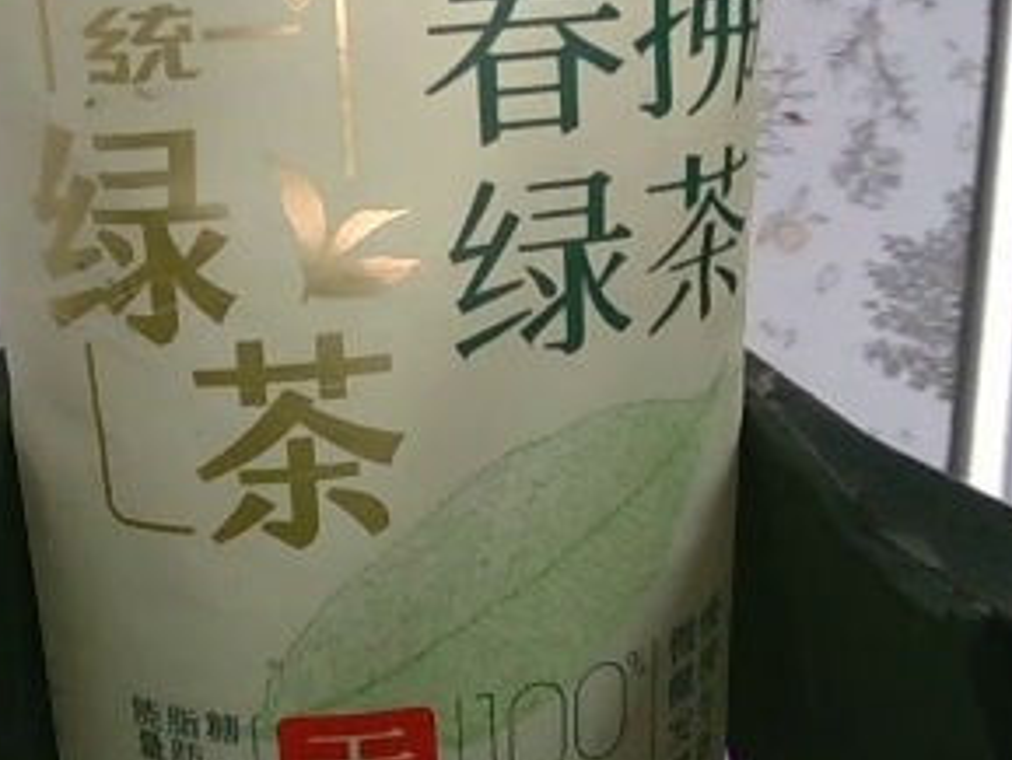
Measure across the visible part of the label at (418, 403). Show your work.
Physical span ≈ 5.5 cm
Edge pixels: (19, 419), (737, 392)
Span in the image = √((737 - 19)² + (419 - 392)²) = 719 px
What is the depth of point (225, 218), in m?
0.088
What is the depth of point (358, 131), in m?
0.087
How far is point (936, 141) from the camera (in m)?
0.351
